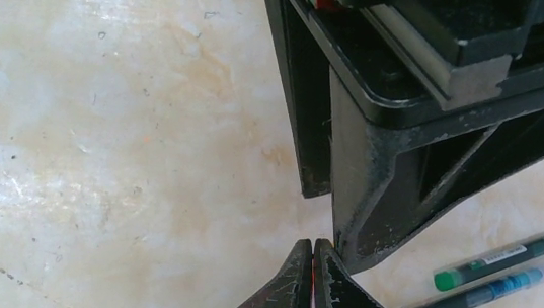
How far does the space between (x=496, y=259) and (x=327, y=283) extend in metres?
0.161

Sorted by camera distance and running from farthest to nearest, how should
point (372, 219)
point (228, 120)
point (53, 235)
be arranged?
point (228, 120), point (53, 235), point (372, 219)

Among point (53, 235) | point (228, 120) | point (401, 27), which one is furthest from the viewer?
point (228, 120)

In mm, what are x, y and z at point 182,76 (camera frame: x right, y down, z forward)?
(-38, -33, 200)

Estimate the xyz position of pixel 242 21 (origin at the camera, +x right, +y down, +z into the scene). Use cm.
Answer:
(-1.3, -6.1, 21.3)

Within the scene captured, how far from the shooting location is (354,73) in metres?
0.068

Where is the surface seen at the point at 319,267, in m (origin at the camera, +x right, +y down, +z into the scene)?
(0.013, 0.030, 0.112)

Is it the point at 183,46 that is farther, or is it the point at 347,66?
the point at 183,46

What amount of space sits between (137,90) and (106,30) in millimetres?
27

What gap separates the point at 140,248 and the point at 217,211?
0.034 meters

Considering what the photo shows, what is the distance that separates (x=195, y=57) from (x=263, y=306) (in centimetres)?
14.1

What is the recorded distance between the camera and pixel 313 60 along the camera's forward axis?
0.118m

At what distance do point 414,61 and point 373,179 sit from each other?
2.3 cm

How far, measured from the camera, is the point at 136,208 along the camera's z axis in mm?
184

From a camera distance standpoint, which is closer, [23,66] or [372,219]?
[372,219]

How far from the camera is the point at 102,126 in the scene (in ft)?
0.613

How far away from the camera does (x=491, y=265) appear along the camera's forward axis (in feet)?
0.706

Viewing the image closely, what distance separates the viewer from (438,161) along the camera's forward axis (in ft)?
0.309

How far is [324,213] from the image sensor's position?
0.205m

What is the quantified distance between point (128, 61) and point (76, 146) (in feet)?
0.136

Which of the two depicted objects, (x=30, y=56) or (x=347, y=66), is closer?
(x=347, y=66)

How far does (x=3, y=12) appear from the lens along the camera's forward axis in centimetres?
18.6

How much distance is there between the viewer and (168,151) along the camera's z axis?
0.192 meters
